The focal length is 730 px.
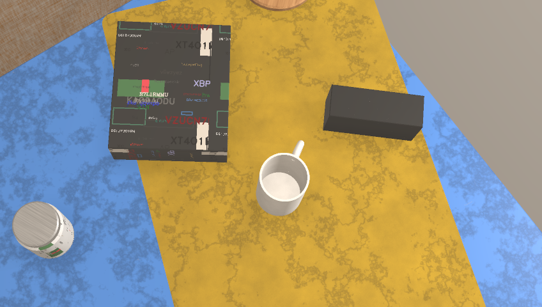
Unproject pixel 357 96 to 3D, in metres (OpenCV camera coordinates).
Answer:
(0.128, -0.084, 1.088)

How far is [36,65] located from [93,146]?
161 mm

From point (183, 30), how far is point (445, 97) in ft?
2.734

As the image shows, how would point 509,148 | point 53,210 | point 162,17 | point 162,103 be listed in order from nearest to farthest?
point 53,210 → point 162,103 → point 162,17 → point 509,148

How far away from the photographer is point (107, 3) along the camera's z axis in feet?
4.288

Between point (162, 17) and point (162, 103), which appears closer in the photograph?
point (162, 103)

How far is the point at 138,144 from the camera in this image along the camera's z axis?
105.2cm

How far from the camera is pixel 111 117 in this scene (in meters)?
1.061

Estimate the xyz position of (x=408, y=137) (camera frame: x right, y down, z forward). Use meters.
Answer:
(0.212, -0.025, 1.131)

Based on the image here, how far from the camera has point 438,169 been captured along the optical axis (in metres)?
1.139

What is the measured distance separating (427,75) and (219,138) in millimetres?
835

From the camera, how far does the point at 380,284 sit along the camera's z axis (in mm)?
1082

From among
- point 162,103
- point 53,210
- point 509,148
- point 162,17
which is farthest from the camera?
point 509,148

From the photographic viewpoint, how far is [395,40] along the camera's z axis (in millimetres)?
1785

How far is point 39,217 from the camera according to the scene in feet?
3.201

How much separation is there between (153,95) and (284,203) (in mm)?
251

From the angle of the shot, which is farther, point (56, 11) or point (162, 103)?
point (56, 11)

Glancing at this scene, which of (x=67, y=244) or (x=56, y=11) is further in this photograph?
(x=56, y=11)

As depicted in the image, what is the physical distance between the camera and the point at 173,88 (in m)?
1.080

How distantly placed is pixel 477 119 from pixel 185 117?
84.1cm

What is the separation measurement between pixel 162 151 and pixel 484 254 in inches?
19.90

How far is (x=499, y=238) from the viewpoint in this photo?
1115 mm

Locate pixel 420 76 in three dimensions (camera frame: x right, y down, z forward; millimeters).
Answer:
(364, -187, 1781)
